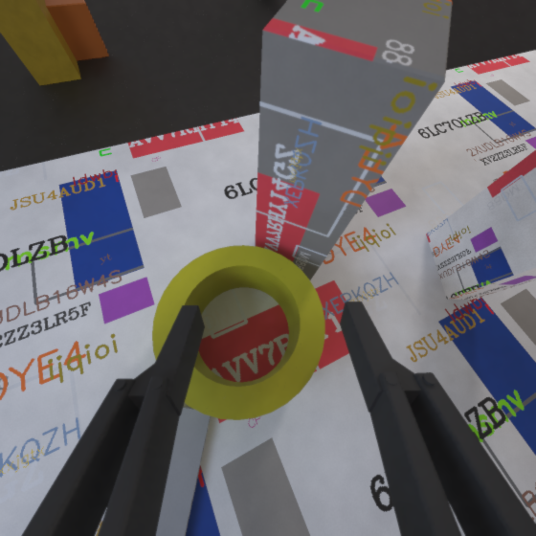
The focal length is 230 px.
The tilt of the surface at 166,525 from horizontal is 0 degrees.
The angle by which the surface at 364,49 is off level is 1 degree.
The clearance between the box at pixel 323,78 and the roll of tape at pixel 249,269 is 10 mm.
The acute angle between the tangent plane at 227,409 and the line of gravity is 90 degrees.
